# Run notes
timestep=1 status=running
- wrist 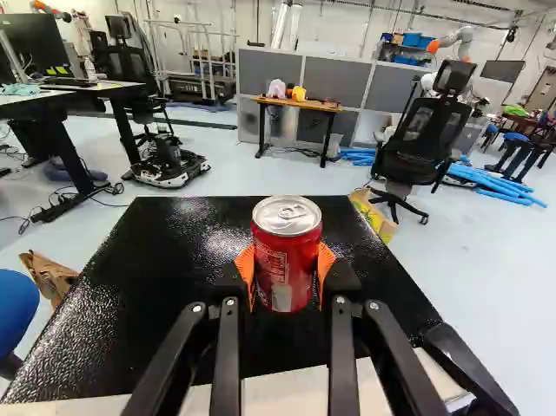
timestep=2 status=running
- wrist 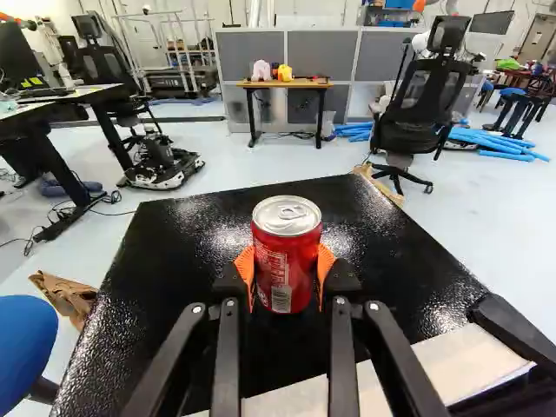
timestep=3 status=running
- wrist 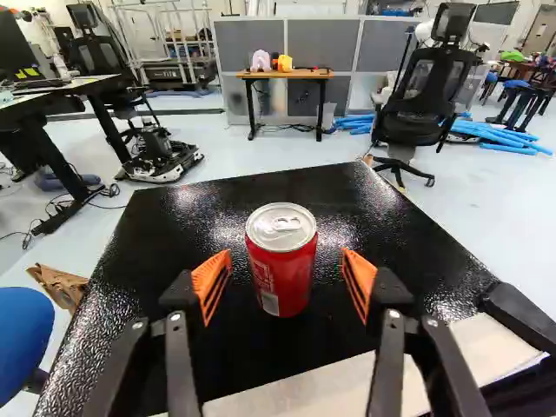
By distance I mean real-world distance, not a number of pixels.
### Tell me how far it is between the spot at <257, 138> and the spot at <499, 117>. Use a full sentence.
The distance of the spot at <257, 138> from the spot at <499, 117> is about 3.32 m.

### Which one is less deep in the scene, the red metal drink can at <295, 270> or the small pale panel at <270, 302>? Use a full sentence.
Of the red metal drink can at <295, 270> and the small pale panel at <270, 302>, nearest the camera position is the red metal drink can.

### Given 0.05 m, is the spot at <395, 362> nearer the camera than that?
no

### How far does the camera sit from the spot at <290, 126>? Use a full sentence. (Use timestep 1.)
Measured from the camera, the spot at <290, 126> is 2.87 m away.

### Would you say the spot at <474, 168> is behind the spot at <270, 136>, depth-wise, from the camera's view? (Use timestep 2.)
no

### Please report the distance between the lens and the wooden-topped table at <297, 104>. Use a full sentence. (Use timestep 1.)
Along the camera's viewing axis, the wooden-topped table at <297, 104> is 2.31 m out.

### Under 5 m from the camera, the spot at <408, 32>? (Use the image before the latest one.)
yes

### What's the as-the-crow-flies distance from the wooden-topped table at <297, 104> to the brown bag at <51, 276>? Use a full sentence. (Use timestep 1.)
The brown bag at <51, 276> lies at a distance from the wooden-topped table at <297, 104> of about 2.37 m.

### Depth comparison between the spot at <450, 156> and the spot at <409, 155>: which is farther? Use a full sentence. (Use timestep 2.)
Comparing the spot at <409, 155> and the spot at <450, 156>, the more distant object is the spot at <450, 156>.

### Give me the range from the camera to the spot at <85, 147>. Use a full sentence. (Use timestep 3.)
The z-distance from the camera to the spot at <85, 147> is 2.47 m.

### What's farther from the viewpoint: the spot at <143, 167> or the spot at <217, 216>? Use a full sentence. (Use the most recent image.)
As for the spot at <143, 167> and the spot at <217, 216>, the farther away is the spot at <143, 167>.

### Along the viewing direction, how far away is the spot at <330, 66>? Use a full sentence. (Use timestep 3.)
The image puts the spot at <330, 66> at a depth of 2.43 m.

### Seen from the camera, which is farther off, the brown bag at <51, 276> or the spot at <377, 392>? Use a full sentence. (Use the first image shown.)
Checking the brown bag at <51, 276> against the spot at <377, 392>, the farther from the camera turns out to be the brown bag at <51, 276>.

